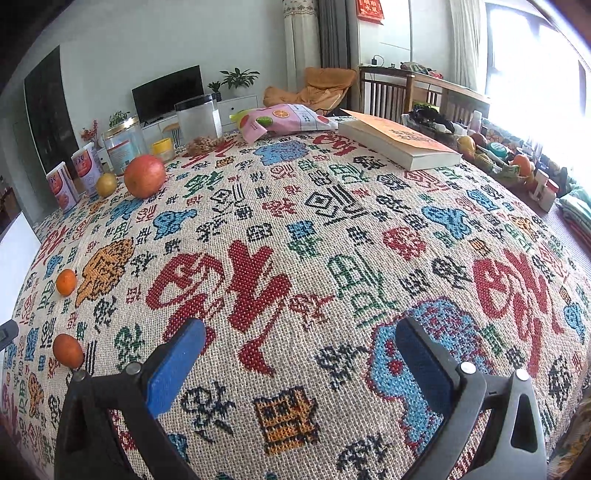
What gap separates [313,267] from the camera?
0.574ft

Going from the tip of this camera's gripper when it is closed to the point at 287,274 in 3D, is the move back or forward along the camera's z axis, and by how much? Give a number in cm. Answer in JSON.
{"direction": "forward", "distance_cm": 4.2}

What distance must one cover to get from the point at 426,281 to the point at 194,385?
0.181 m

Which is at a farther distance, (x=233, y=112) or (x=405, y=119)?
(x=233, y=112)

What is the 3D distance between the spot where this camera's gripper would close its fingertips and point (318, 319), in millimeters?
21

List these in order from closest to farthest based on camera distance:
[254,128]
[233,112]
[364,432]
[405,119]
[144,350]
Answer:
[364,432], [144,350], [254,128], [405,119], [233,112]

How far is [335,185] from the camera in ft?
0.857

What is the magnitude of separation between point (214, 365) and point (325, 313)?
0.081 meters

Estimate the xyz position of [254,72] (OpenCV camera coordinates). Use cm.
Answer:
(-53.3, -218.6, 206.1)

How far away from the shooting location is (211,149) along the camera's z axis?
1.306 ft

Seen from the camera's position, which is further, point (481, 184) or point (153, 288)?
point (481, 184)

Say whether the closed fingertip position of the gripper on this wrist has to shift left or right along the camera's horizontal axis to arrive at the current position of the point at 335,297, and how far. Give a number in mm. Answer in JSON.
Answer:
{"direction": "right", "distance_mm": 25}

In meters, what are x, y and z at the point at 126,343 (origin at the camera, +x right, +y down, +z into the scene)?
(-0.136, 0.070, 0.131)

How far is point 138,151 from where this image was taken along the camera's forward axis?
356 mm

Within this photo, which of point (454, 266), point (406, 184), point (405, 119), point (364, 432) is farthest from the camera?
point (405, 119)

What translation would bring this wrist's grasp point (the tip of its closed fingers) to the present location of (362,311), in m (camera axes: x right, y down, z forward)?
(0.041, 0.002, 0.016)

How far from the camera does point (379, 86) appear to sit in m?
1.574

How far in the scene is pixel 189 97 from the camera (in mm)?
2017

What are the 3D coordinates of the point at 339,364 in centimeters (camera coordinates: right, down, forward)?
(2.4, 6.5, 12.3)

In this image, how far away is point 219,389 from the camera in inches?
4.47

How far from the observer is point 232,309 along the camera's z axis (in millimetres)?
154

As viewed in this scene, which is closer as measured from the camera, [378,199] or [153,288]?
[153,288]

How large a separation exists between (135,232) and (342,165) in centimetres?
29.1

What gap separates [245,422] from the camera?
0.099 meters

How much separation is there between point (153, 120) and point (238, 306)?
305.2 centimetres

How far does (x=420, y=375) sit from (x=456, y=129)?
0.837 metres

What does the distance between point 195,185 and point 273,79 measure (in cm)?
280.7
